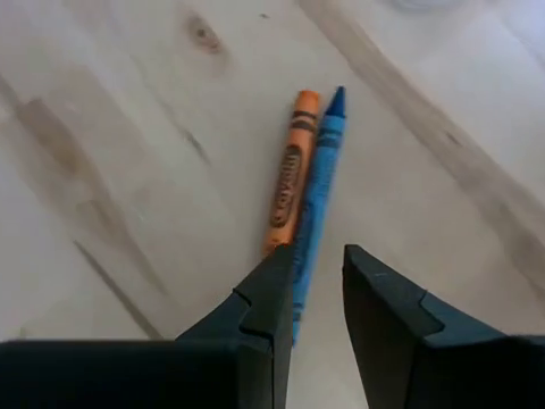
Would the blue crayon near (318,181) be more than 20 cm from the camera in this shot? Reply YES or NO. -> NO
the depth at the orange crayon near (290,181)? -> About 12.8 cm
Distance of pixel (445,38) from the lens? -> About 13.6 cm
Please compute the straight-line distance between the blue crayon near (318,181) and the orange crayon near (290,181). -> About 1.0 cm
From where this photo was taken, how far away is pixel (45,322)? -> About 13.5 cm
Can you estimate how far pixel (45,322) is from pixel (401,362)? -> About 12.6 cm
